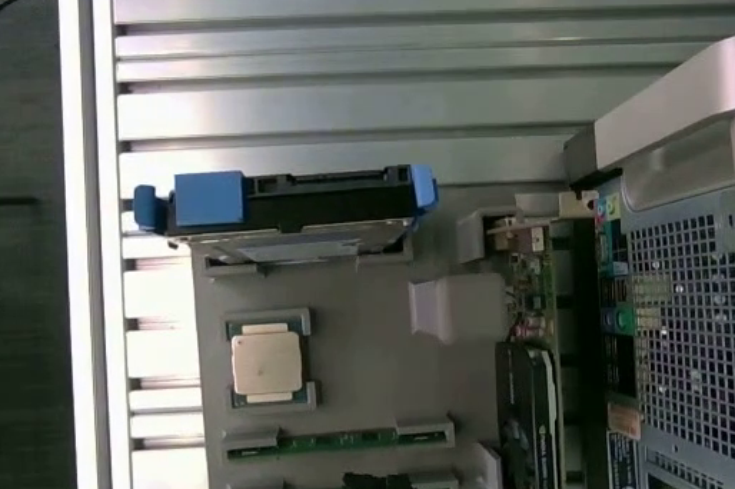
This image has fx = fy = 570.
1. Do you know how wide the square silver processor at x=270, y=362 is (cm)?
Around 4.4cm.
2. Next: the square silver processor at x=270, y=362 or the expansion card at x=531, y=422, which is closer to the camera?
The expansion card.
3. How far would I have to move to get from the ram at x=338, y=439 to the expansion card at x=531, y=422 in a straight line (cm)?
Around 12.0cm.
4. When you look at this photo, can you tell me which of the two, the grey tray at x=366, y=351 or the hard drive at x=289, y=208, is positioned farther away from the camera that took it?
The grey tray.
